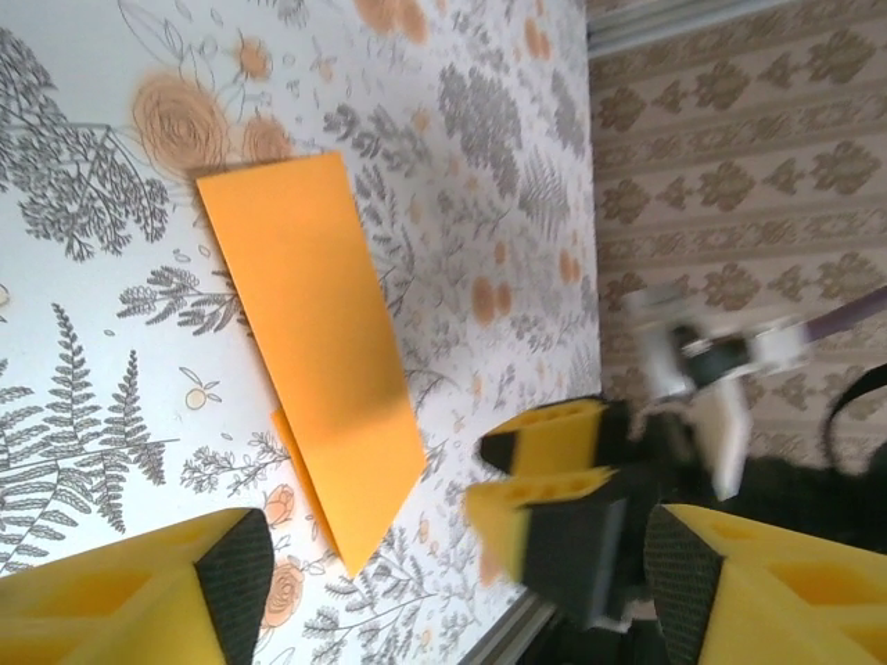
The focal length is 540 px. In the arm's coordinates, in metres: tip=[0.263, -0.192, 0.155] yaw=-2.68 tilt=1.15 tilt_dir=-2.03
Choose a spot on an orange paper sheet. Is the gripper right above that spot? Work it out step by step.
Orange paper sheet: pixel (284, 220)
Spot straight below the gripper: (51, 480)
Error right in the picture ≈ 0.085 m
Error up in the picture ≈ 0.106 m
Picture right, in the arm's axes = (cos(yaw), sin(yaw)) = (cos(-2.68), sin(-2.68)) = (-0.895, -0.445)
Picture up, in the arm's axes = (-sin(yaw), cos(yaw)) = (0.445, -0.895)
Move = error right × picture right + error up × picture up = 0.085 × (-0.895, -0.445) + 0.106 × (0.445, -0.895) = (-0.029, -0.133) m
Goal = tip + move = (0.263, -0.192) + (-0.029, -0.133) = (0.234, -0.325) m
Distance to move = √((-0.029)² + (-0.133)²) = 0.136 m
Lined up (within 0.02 m)? 0.136 ≥ 0.02, so no
